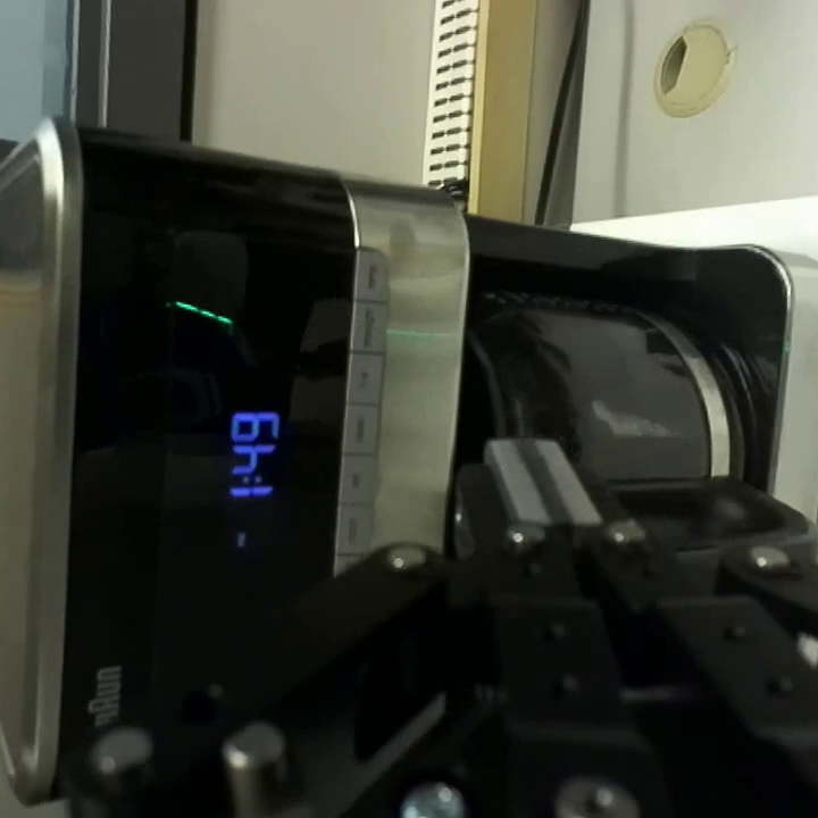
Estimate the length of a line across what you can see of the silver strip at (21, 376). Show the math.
True size ~ 18.1 cm
Edge pixels: (7, 766), (30, 141)
Size in pixels = sqrt((30 - 7)**2 + (766 - 141)**2) = 625 px
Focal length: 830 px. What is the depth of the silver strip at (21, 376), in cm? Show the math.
Distance = focal length * true size / size in pixels = 830 * 18.1 / 625 = 24.0 cm
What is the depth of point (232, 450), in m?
0.246
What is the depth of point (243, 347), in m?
0.242
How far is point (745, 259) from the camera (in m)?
0.389
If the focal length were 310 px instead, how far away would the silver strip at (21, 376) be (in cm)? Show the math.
Distance = focal length * true size / size in pixels = 310 * 18.1 / 625 = 9.0 cm
